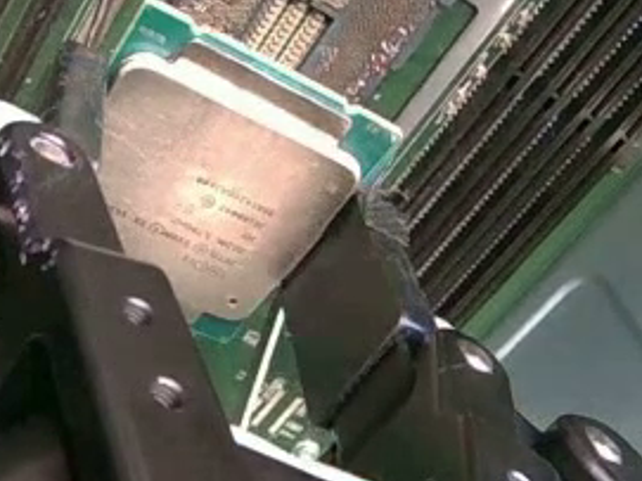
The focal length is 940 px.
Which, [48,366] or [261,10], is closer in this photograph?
[48,366]

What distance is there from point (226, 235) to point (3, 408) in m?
0.067

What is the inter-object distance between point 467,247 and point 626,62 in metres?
0.054

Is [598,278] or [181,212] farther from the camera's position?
[598,278]

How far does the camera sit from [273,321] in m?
0.243

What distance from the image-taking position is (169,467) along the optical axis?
7.0 cm

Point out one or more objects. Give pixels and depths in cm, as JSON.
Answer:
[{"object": "cpu", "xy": [233, 204], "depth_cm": 14.8}]

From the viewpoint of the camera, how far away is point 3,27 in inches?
7.44

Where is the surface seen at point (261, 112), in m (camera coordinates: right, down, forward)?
(-0.009, -0.019, 0.140)

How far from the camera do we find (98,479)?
6.9 centimetres

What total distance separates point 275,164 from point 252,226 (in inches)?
0.49

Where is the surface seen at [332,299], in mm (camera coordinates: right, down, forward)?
(1, 9, 144)

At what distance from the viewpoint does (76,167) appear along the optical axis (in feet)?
0.352

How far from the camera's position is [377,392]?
0.126m

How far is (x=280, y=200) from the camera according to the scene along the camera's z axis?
14.9 cm

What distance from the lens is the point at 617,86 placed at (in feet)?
0.712

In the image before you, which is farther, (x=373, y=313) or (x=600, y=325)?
(x=600, y=325)

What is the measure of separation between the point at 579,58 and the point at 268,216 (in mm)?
94
